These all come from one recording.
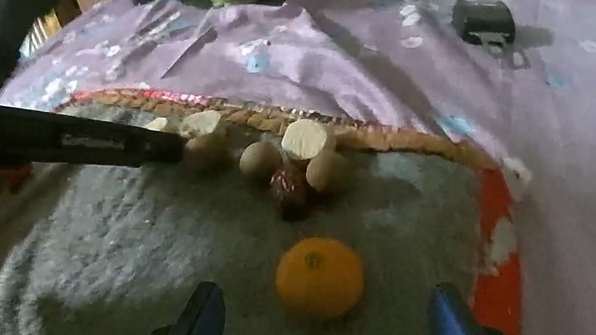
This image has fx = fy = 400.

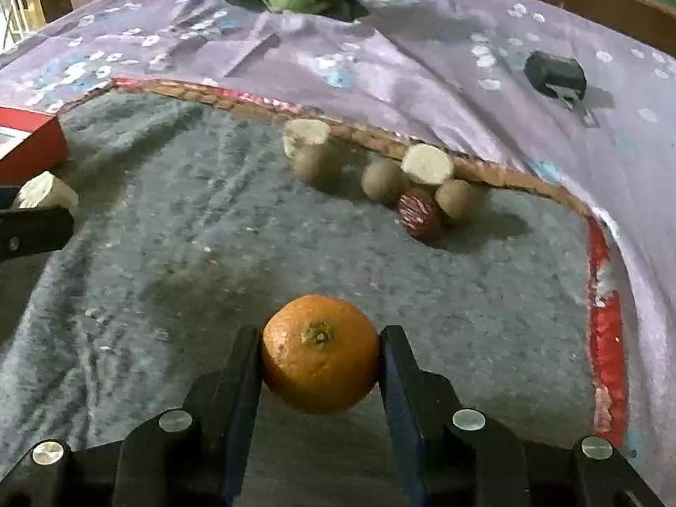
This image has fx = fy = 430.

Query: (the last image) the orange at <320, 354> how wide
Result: 31 mm
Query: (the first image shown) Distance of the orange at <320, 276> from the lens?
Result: 142 mm
